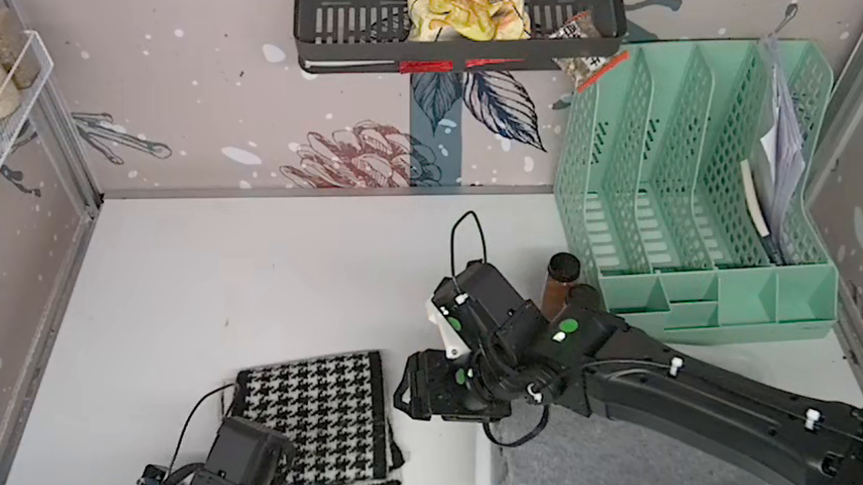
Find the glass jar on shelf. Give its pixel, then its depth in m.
(0, 30), 0.862 m
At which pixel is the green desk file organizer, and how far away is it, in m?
(680, 168), 1.127 m
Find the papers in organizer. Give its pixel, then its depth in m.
(773, 177), 0.940 m
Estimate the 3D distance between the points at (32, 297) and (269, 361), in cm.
42.2
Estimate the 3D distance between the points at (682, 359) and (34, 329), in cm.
96.3
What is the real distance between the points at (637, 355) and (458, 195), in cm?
72.8
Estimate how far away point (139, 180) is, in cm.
126.9
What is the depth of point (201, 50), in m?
1.10
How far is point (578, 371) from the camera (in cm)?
57.4
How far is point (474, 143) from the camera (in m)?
1.23
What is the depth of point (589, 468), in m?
0.84
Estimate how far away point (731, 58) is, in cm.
106.4
